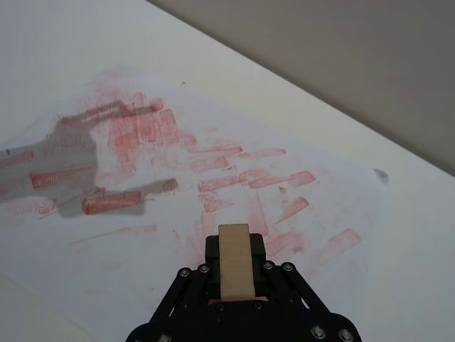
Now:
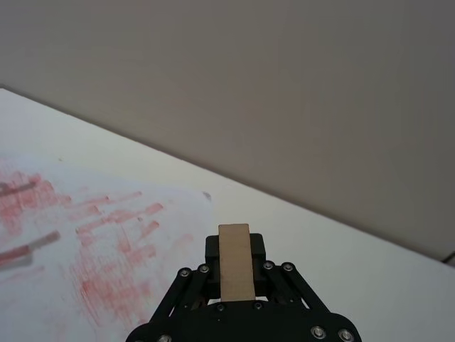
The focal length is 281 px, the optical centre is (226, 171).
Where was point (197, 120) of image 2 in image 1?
[396, 56]
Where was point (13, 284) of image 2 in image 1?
[119, 241]
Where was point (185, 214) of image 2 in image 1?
[346, 196]
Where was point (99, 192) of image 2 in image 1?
[230, 138]
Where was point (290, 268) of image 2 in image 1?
on the gripper
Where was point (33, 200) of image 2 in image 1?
[152, 132]
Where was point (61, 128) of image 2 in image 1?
[191, 46]
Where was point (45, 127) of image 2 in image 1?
[173, 41]
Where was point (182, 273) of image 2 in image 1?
on the gripper
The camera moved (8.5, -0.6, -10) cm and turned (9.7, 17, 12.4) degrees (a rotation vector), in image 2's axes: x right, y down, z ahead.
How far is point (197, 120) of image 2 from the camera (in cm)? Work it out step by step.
Match in image 1: (396, 56)
Lens distortion: small
Corrected for the turn = (396, 56) rotated by (-9.7, -17, -12.4) degrees = (273, 97)
Parallax in x = 273 − 197 = 76 px
Pixels from centre = 273 − 226 = 47 px
Depth = (focal length × move right − pixels from centre × move ahead) / parallax = (281 × 8.5 − 47 × (-10)) / 76 = (2388.5 − (-470)) / 76 = 2858.5 / 76 = 37.6 cm
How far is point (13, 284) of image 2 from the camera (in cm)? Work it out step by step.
Match in image 1: (119, 241)
Lens distortion: small
Corrected for the turn = (119, 241) rotated by (-9.7, -17, -12.4) degrees = (25, 351)
Parallax in y = 351 − 284 = 67 px
Pixels from centre = 351 − 171 = 180 px
Depth = (focal length × move down − pixels from centre × move ahead) / parallax = (281 × (-0.6) − 180 × (-10)) / 67 = (-168.6 − (-1800)) / 67 = 1631.4 / 67 = 24.3 cm
